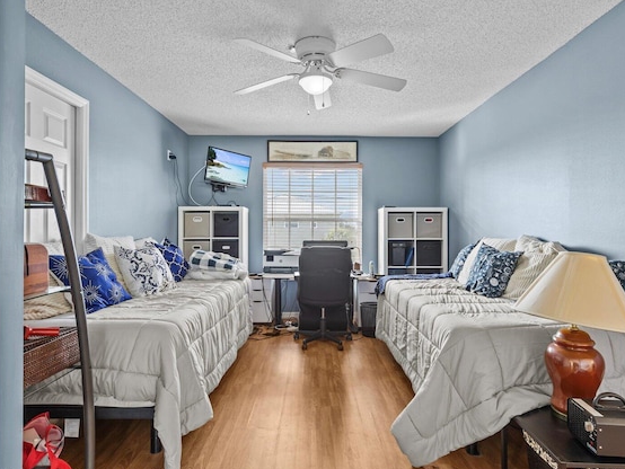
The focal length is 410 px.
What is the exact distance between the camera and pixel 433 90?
3.76 metres

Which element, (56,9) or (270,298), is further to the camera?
(270,298)

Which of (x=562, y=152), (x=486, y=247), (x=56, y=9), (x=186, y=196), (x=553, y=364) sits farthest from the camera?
(x=186, y=196)

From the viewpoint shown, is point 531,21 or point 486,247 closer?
point 531,21

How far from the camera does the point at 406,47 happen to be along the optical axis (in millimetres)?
2885

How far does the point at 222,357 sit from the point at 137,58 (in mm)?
2307

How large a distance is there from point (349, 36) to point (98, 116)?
2024 millimetres

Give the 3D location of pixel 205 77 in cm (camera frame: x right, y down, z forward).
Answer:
(-88, -130, 342)

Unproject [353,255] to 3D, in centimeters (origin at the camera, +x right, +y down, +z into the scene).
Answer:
(56, 28, 563)

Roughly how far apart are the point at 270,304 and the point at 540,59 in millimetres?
3630

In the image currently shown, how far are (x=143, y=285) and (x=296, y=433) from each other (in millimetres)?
1526

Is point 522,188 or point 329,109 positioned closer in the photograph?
point 522,188

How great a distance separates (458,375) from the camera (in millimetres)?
2031

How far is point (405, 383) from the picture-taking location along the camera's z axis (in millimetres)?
3149

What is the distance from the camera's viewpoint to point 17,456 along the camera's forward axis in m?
1.12

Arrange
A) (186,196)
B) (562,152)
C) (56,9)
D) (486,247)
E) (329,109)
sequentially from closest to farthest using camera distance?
(56,9) < (562,152) < (486,247) < (329,109) < (186,196)

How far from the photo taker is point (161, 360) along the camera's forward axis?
6.68 feet

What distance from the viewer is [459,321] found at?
2253 millimetres

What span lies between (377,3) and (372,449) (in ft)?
8.00

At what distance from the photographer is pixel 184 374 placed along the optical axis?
85.1 inches

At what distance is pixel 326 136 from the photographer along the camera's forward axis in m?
5.59

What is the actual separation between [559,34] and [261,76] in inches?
84.5

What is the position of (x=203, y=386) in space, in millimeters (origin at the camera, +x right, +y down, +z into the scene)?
(-602, 838, 2294)
